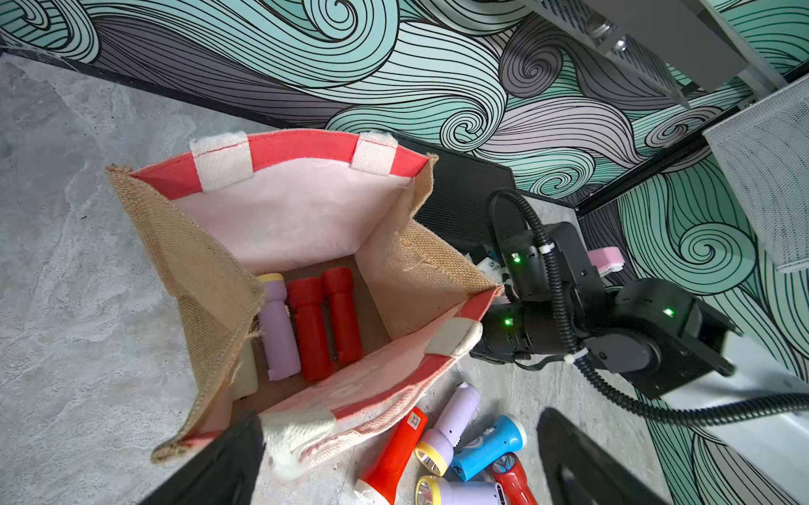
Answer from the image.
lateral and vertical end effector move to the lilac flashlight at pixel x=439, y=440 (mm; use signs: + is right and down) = [+56, +300]
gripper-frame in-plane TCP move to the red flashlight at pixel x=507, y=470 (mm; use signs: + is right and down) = [+159, +361]
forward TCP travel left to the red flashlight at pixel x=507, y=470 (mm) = 176
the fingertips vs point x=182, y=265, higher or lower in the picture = lower
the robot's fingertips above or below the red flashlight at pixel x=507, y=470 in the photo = above
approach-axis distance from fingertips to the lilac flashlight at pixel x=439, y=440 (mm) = 180
